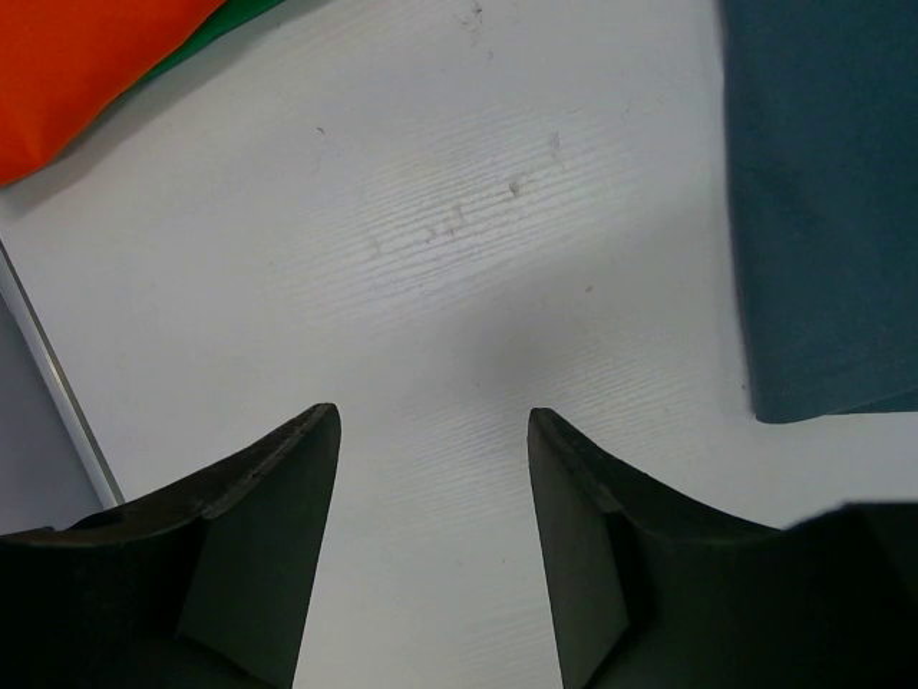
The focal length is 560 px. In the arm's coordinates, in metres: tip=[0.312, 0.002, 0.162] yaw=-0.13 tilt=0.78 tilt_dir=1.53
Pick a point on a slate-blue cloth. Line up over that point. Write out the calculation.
Slate-blue cloth: at (821, 72)
Where the gripper would land: (467, 355)
Error right in the picture ≈ 0.159 m
Error up in the picture ≈ 0.133 m
Picture right, in the arm's axes = (cos(yaw), sin(yaw)) = (cos(-0.13), sin(-0.13)) = (0.992, -0.130)
Picture up, in the arm's axes = (-sin(yaw), cos(yaw)) = (0.130, 0.992)
Move = error right × picture right + error up × picture up = 0.159 × (0.992, -0.130) + 0.133 × (0.130, 0.992) = (0.175, 0.111) m
New position = tip + move = (0.312, 0.002) + (0.175, 0.111) = (0.487, 0.113) m
Length of the move = √(0.175² + 0.111²) = 0.207 m
Lined up to begin with (within 0.02 m)? 0.207 ≥ 0.02, so no
